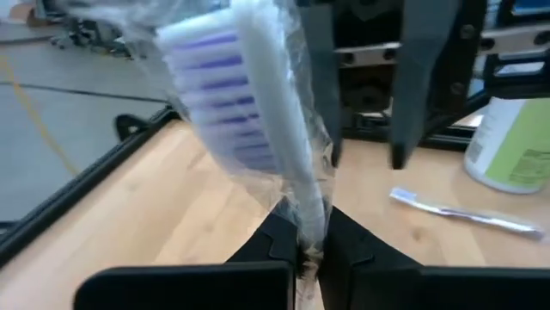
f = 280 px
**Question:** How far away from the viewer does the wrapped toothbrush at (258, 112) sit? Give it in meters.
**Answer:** 0.066 meters

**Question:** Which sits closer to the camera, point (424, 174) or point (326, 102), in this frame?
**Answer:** point (326, 102)

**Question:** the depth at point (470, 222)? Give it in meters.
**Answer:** 0.366 meters

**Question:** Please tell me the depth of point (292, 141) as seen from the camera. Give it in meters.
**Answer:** 0.068 meters

